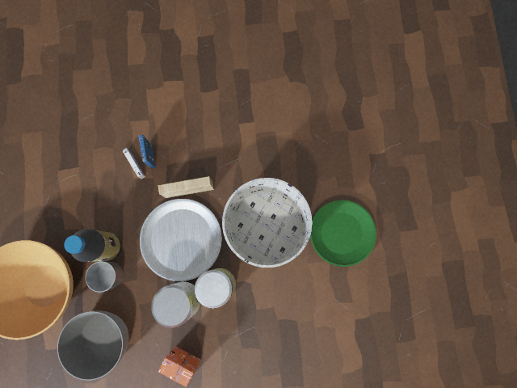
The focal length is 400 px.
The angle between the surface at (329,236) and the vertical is 90 deg.
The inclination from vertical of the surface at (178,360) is 1 deg.
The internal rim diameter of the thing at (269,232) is 0.155 m.
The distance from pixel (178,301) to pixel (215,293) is 0.070 m.
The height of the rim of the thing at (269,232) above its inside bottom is 0.114 m.
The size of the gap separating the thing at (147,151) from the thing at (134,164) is 0.020 m.
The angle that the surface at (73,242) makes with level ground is 0 deg.
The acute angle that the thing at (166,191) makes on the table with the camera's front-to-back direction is 82 deg.
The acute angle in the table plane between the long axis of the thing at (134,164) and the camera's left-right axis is 58 deg.
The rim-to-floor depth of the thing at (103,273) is 0.048 m.
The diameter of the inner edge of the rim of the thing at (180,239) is 0.164 m.
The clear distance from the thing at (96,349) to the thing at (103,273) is 0.034 m.
